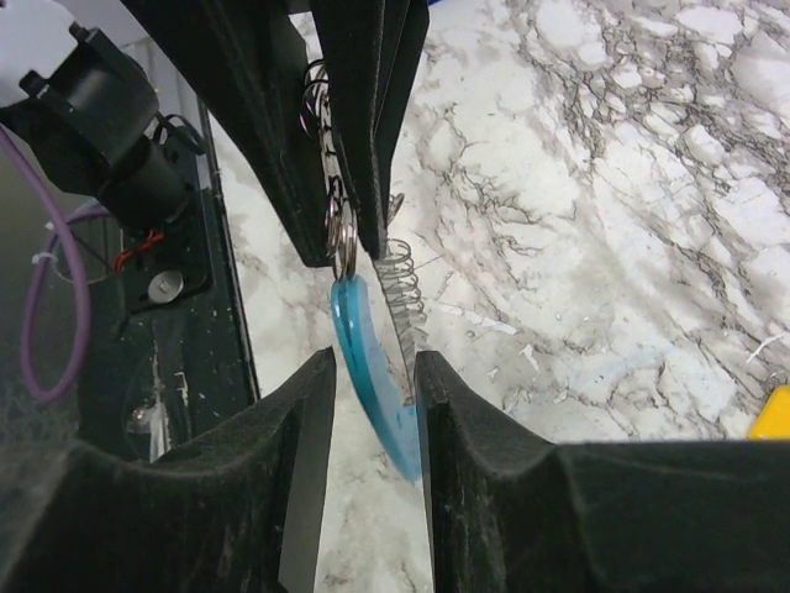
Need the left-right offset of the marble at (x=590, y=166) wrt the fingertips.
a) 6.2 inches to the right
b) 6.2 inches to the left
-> a
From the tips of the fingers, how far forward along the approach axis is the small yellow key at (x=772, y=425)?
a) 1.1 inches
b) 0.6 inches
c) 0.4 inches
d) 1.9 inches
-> a
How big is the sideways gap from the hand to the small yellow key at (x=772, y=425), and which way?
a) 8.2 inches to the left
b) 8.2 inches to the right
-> b
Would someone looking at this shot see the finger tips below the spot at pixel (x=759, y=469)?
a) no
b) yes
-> a
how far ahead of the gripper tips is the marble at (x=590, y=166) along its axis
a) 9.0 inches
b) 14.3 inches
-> a
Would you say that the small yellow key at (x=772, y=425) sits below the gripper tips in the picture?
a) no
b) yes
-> b
